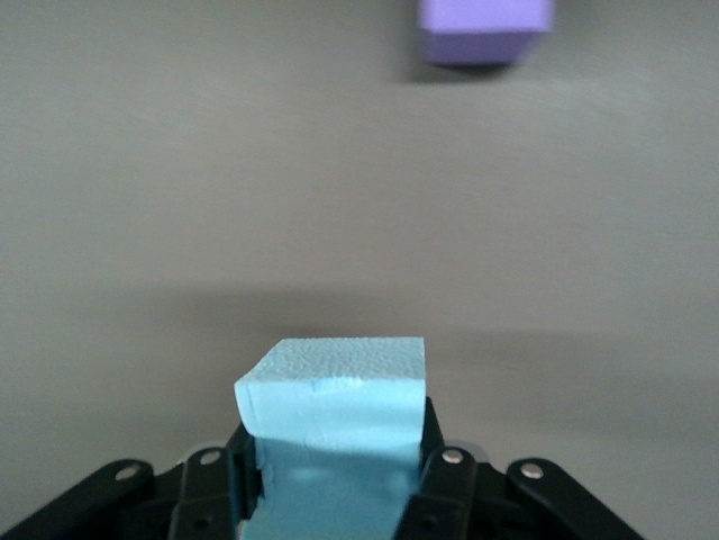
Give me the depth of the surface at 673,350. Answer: ~29.6 cm
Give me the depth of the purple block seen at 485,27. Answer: ~22.2 cm
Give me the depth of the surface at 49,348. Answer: ~36.2 cm
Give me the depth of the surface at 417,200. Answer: ~30.2 cm
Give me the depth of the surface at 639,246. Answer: ~28.8 cm
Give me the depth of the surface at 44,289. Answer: ~35.3 cm
